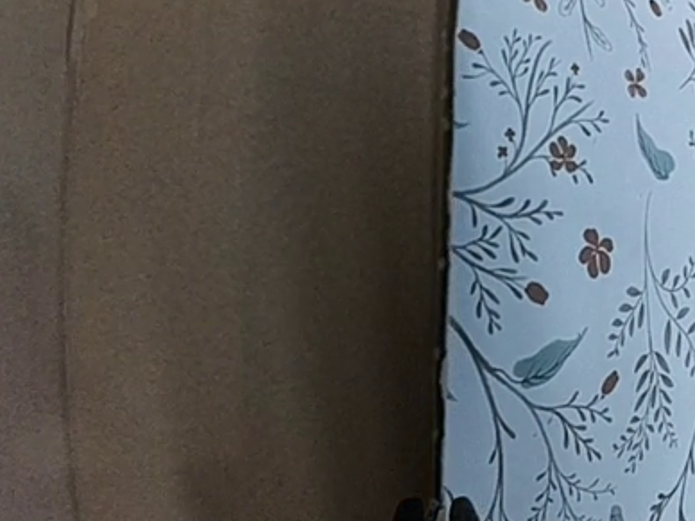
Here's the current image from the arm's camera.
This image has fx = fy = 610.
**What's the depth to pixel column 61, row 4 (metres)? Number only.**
0.135

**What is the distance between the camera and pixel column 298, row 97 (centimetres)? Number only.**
15.0

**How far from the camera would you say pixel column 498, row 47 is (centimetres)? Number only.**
18.2

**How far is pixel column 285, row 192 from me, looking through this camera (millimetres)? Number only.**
150

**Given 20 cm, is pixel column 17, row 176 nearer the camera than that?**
Yes

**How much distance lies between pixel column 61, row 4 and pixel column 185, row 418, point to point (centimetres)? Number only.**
10.8

